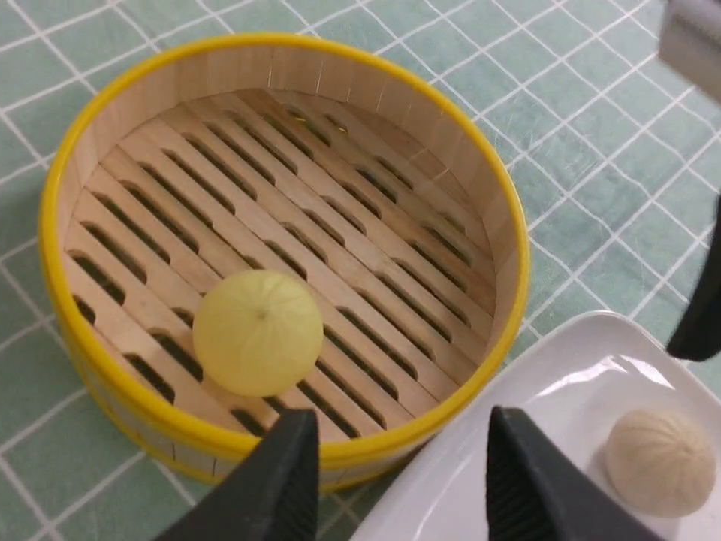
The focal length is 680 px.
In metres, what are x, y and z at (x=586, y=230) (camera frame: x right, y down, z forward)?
(0.140, -0.025, 0.419)

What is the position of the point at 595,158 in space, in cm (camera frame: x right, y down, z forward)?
(15.7, -7.5, 45.2)

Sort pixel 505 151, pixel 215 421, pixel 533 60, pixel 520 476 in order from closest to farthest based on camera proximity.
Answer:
pixel 520 476
pixel 215 421
pixel 505 151
pixel 533 60

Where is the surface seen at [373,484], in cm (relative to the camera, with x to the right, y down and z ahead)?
(0.6, 9.9, 31.4)

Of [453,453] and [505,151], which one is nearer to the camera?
[453,453]

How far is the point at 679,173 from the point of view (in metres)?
0.46

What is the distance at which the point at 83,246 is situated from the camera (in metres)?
0.32

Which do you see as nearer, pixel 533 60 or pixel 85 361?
pixel 85 361

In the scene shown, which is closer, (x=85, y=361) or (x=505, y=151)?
(x=85, y=361)

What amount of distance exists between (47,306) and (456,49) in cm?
31.2

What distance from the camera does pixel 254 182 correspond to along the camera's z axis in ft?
1.16

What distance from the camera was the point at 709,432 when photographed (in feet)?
1.16

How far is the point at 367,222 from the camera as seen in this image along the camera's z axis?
0.35 metres

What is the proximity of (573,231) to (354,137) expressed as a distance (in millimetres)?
148

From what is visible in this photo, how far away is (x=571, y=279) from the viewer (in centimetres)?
39.8

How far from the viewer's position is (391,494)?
0.961 ft

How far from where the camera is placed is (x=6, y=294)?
1.064 ft

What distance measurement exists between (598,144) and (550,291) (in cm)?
13.0

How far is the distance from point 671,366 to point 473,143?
0.16 metres

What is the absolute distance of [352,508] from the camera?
307 mm

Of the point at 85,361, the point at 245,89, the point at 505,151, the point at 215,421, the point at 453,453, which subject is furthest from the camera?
the point at 505,151

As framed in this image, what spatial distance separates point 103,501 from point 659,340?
0.995 feet

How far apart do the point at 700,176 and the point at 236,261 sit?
0.33 meters
